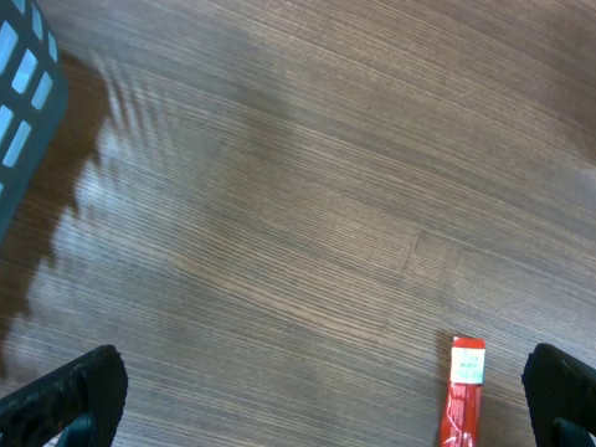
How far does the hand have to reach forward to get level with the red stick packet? 14.3 cm
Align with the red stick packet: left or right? right
